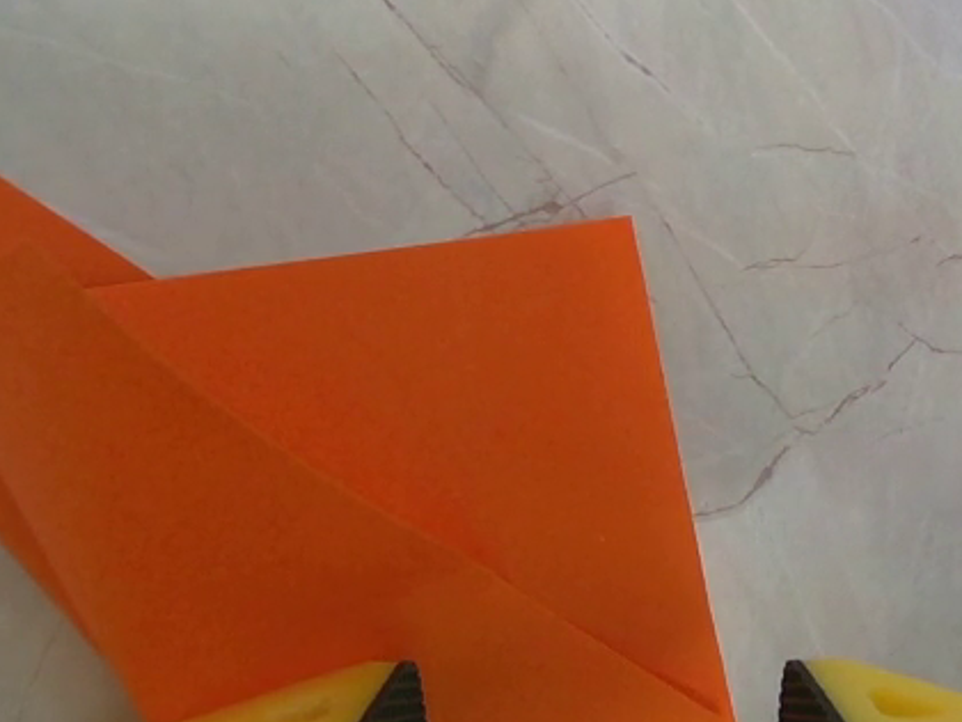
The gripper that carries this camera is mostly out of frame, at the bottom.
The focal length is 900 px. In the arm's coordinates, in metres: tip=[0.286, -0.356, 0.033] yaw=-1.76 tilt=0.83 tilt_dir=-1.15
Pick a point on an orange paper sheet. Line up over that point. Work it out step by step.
Orange paper sheet: pixel (296, 471)
Spot straight below the gripper: (539, 679)
Error right in the picture: about -0.026 m
Error up in the picture: about 0.026 m
Picture right, in the arm's axes = (cos(yaw), sin(yaw)) = (cos(-1.76), sin(-1.76)) = (-0.188, -0.982)
Picture up, in the arm's axes = (-sin(yaw), cos(yaw)) = (0.982, -0.188)
Move = error right * picture right + error up * picture up = -0.026 * (-0.188, -0.982) + 0.026 * (0.982, -0.188) = (0.030, 0.021) m
New position = tip + move = (0.286, -0.356) + (0.030, 0.021) = (0.316, -0.335) m
Distance to move = sqrt(0.030^2 + 0.021^2) = 0.037 m
Already lined up (within 0.02 m)? 0.037 >= 0.02, so no
